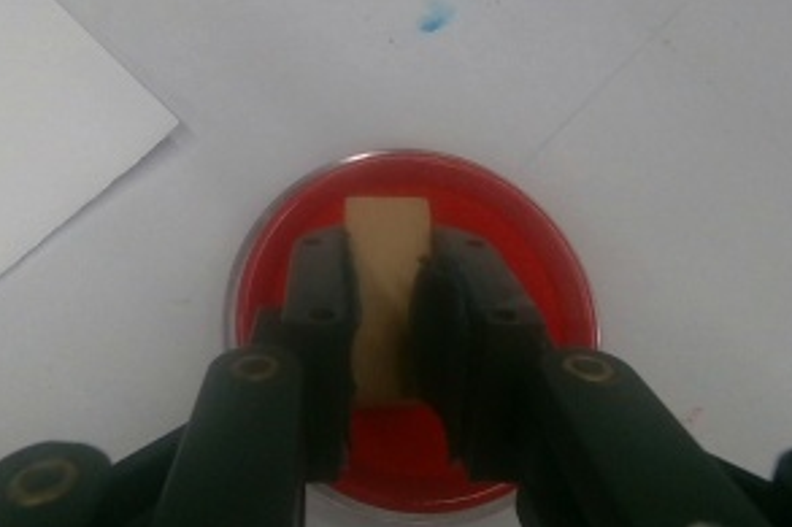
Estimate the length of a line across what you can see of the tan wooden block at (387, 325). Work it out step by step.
Actual size: about 3.8 cm
Opposite edges: (387, 198), (387, 404)
Size in pixels = 404 - 198 = 206 px
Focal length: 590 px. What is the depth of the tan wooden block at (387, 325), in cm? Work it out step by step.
Distance from the camera = focal length * actual size / size in pixels = 590 * 3.8 / 206 = 10.9 cm
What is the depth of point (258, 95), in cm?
15.1
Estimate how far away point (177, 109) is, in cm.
14.7
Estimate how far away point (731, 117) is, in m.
0.161
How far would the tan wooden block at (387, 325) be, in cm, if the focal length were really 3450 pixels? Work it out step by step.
Distance from the camera = focal length * actual size / size in pixels = 3450 * 3.8 / 206 = 63.6 cm
